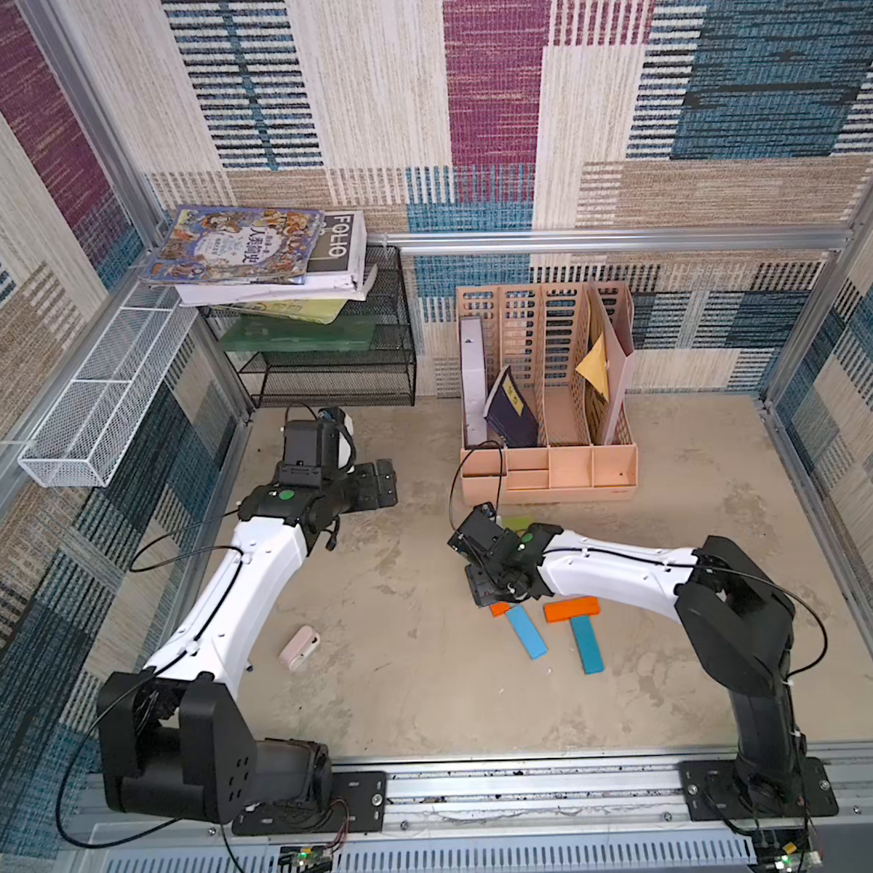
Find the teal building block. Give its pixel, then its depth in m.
(590, 656), 0.876 m
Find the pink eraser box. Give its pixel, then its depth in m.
(295, 655), 0.855 m
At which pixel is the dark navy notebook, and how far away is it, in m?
(508, 409), 1.066 m
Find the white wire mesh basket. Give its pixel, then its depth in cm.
(86, 432), 72.1 cm
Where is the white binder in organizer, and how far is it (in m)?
(472, 327), 1.065 m
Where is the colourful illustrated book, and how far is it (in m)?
(219, 245), 0.829 m
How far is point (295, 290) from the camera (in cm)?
80.3
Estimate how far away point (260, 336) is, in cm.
98.7
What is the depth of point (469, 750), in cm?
79.3
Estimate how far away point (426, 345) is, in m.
1.163
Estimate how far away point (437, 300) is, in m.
1.076
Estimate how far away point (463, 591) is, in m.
0.947
